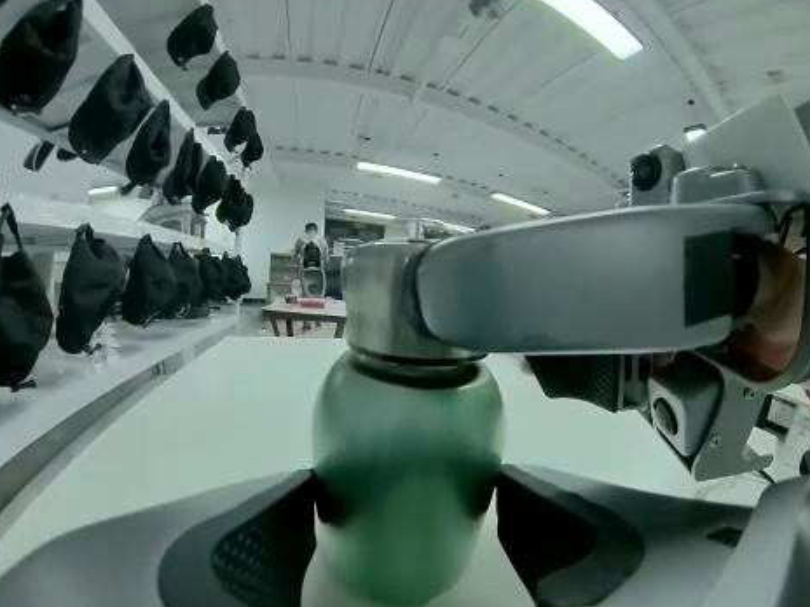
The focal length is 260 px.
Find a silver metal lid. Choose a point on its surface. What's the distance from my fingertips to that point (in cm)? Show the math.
Where the fingertips would meet: pixel (422, 462), depth: about 11.0 cm
Silver metal lid: pixel (379, 293), depth: about 7.6 cm
Forward = object depth - fingertip depth = 7.6 - 11.0 = -3.4 cm
Right of the fingertips: about -1.5 cm
Down from the fingertips: about -6.7 cm
Distance = sqrt(forward^2 + right^2 + down^2) = sqrt((-3.4)^2 + (-1.5)^2 + (-6.7)^2) = 7.7 cm
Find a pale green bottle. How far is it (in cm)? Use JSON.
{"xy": [407, 421], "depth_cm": 7.8}
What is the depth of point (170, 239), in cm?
69.7
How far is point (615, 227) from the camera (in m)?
0.04
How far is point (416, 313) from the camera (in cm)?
7.3
